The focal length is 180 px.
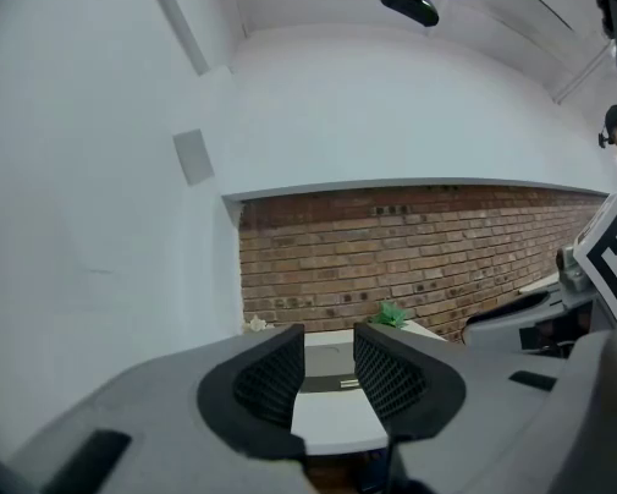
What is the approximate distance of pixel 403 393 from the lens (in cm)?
6.2

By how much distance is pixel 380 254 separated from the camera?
33.26 inches

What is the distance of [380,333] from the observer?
9.3 cm

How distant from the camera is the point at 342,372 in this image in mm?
382

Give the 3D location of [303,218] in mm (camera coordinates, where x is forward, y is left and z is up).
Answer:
(903, 25, 142)

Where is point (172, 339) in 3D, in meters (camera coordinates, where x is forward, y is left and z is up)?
(0.560, 0.491, -0.335)

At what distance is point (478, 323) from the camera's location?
146mm

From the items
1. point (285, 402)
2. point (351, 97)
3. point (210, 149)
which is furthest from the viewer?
point (351, 97)

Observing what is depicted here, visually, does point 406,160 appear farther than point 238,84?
No

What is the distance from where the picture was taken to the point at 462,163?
2.347 feet

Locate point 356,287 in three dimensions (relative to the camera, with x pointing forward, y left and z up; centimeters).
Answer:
(83.3, -22.0, -19.4)

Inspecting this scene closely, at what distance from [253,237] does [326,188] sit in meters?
0.433

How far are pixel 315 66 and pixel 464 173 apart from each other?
1105mm

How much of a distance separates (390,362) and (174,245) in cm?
81.3

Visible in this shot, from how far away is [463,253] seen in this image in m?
0.799

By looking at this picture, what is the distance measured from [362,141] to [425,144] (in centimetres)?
34.1

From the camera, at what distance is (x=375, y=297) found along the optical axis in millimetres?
818

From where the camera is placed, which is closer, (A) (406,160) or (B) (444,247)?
(A) (406,160)

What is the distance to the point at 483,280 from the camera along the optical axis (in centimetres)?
76.5

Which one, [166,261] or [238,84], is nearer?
[166,261]

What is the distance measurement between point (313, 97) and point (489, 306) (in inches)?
60.58

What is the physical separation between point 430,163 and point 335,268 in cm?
70.2

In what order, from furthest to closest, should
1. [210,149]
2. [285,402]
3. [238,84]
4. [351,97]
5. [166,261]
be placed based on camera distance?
[238,84] > [351,97] > [210,149] > [166,261] > [285,402]
